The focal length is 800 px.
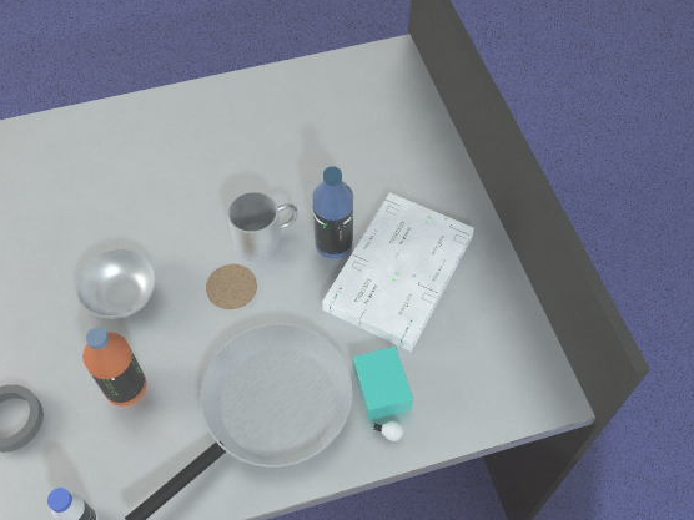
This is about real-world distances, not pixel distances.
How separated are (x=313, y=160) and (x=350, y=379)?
1.595 ft

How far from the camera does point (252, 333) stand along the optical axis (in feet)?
4.349

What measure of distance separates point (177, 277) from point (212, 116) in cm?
38.1

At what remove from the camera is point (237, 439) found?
1.268m

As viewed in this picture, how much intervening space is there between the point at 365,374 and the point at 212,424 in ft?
0.820

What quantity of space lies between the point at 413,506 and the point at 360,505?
0.429 feet

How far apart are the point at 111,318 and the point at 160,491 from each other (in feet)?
1.051

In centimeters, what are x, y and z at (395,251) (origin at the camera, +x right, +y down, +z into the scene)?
(8.5, -1.6, 141.6)

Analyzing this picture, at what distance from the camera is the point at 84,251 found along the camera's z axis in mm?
1454

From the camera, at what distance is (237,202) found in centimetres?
140.9

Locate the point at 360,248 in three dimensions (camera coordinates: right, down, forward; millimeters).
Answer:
(23, -20, 1419)

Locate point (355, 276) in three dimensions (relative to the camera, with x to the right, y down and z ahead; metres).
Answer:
(0.014, 0.028, 1.390)

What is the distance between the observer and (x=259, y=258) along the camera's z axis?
4.700 feet

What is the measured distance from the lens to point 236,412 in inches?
50.84

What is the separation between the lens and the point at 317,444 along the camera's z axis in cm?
125.1

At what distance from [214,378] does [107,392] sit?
0.165 metres

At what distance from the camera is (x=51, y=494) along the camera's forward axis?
109.7 cm

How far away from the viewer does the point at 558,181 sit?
98.13 inches
